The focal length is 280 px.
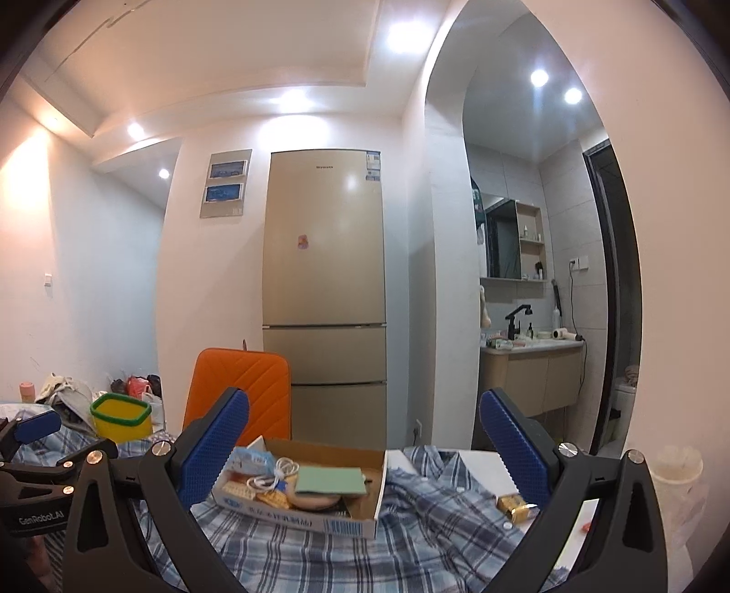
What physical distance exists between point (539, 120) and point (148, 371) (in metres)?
4.554

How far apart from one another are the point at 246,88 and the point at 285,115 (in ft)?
1.266

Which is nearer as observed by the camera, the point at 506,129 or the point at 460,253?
the point at 460,253

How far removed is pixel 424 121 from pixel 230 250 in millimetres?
1381

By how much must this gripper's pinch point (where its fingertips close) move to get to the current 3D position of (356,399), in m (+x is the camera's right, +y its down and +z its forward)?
(-0.038, 0.351, 1.007)

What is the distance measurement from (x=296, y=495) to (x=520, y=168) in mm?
2471

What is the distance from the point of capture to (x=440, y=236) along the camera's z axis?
127.7 cm

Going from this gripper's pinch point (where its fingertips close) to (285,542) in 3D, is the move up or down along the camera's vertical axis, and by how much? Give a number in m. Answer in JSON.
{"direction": "down", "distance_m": 0.253}

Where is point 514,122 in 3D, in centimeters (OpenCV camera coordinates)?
(106.0, -131.4, 145.4)

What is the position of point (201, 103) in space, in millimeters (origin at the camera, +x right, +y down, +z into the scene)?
(-1149, -1441, 1324)

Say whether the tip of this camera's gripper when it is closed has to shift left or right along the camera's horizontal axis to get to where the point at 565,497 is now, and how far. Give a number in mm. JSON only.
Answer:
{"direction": "right", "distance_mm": 48}

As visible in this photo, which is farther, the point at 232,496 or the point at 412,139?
the point at 412,139

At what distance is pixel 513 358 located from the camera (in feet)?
4.188

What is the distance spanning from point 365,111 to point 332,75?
0.408 m

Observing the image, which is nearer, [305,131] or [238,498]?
[238,498]

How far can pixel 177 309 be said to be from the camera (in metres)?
1.523

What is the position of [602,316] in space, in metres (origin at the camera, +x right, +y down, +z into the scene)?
(1.545, 0.056, 1.336)

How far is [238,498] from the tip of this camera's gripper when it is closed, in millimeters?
315

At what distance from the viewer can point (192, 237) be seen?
1.542 meters

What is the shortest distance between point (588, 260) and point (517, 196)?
2.418 feet

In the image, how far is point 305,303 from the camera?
112.2cm

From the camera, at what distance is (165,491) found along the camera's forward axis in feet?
0.147

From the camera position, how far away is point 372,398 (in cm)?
114.5

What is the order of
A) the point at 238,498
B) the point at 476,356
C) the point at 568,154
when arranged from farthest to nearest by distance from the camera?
the point at 568,154 > the point at 476,356 > the point at 238,498

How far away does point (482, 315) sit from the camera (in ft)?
4.315

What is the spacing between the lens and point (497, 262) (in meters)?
1.723

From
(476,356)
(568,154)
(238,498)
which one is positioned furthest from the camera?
(568,154)
